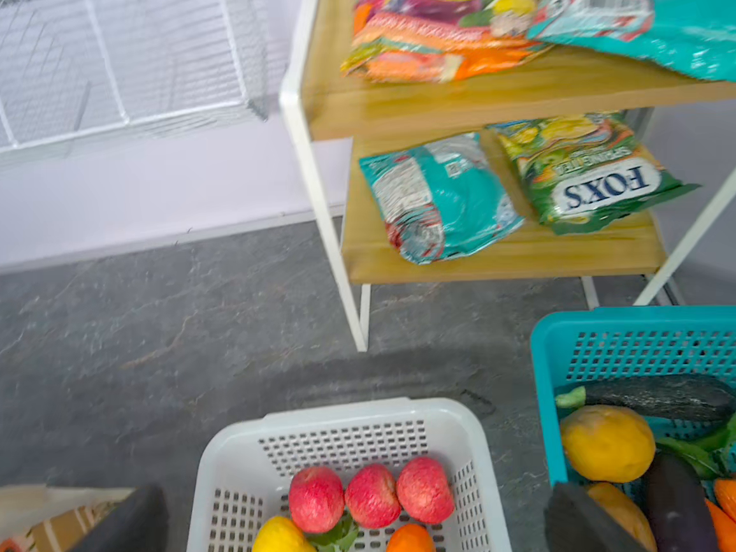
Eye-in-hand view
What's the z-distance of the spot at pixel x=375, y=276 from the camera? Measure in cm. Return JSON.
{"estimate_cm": 41.2}
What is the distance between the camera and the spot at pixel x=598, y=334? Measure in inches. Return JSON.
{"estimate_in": 16.8}
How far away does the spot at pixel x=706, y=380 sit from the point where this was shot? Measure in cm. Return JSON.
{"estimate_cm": 43.5}
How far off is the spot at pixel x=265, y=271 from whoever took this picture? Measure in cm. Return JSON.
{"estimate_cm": 63.9}
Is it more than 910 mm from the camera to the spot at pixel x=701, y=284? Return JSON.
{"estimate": false}
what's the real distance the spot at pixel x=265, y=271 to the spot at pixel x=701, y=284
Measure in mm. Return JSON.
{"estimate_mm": 575}
